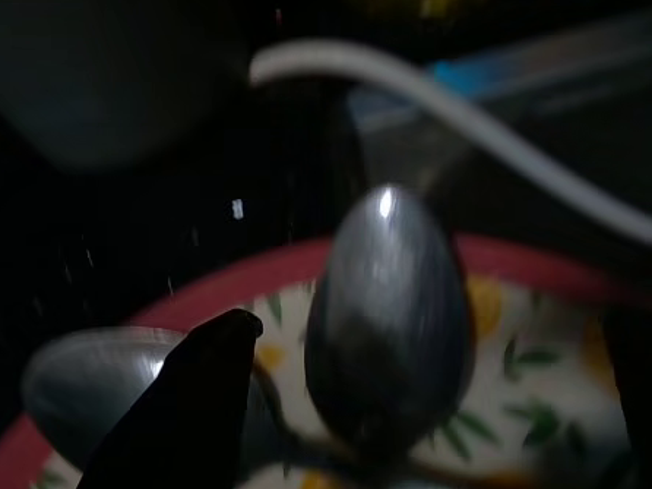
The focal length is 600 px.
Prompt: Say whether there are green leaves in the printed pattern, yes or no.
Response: Yes, the printed pattern includes green leaves.

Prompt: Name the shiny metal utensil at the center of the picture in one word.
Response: Spoon

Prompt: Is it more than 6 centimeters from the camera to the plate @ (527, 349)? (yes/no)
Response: Yes

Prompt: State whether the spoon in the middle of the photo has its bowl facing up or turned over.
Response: The spoon in the middle is turned over, with the rounded back of its bowl showing.

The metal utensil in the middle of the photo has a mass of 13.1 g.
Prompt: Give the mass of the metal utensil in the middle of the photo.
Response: The metal utensil in the middle has a mass of 13.1 g.

